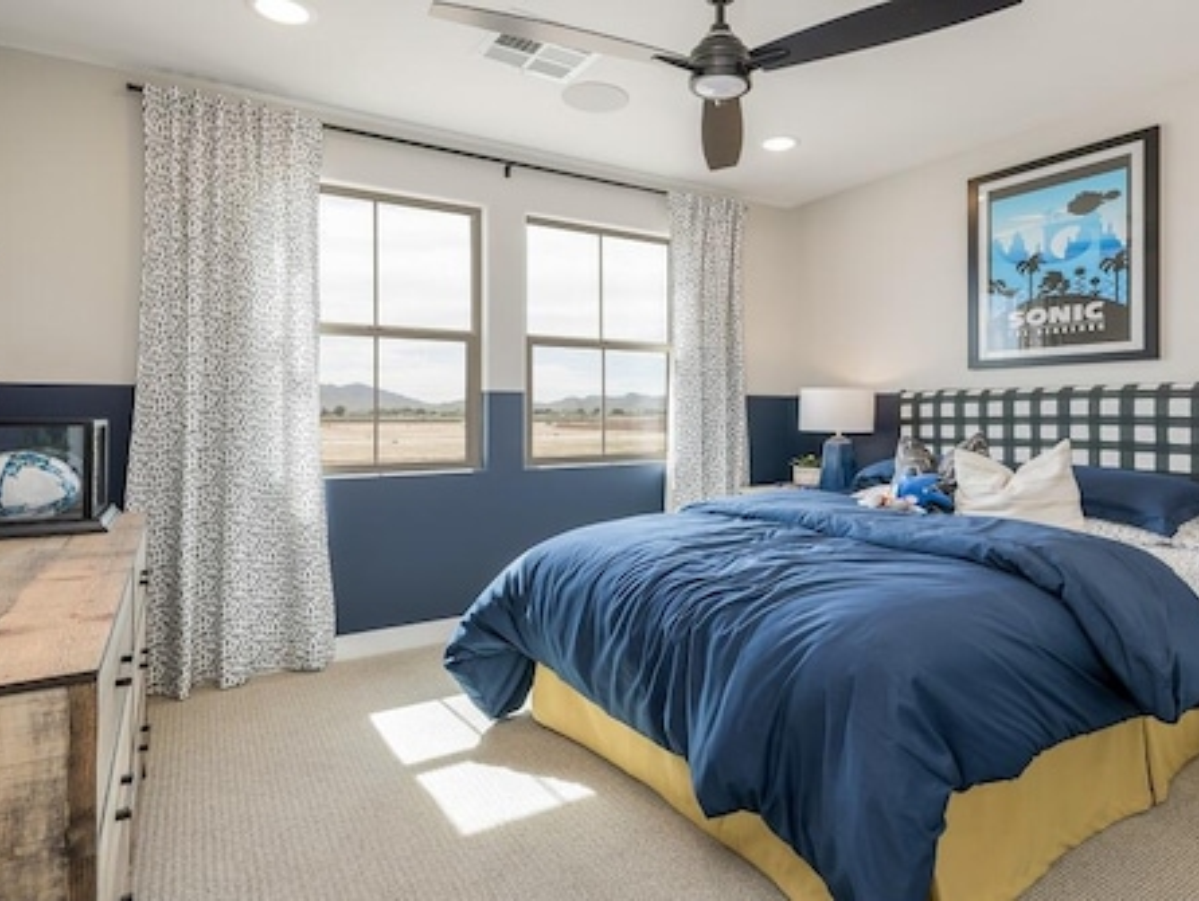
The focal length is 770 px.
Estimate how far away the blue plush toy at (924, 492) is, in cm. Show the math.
Opposite edges: (895, 494), (951, 494)
Physical span ≈ 24.1 cm
Span in pixels = 951 − 895 = 56 px
Distance = focal length × physical span / span in pixels = 770 × 24.1 / 56 = 331.4 cm
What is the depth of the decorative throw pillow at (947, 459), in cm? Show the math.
Opposite edges: (985, 434), (939, 481)
Physical span ≈ 31.9 cm
Span in pixels = √((985 − 939)² + (481 − 434)²) = 66 px
Distance = focal length × physical span / span in pixels = 770 × 31.9 / 66 = 372.2 cm
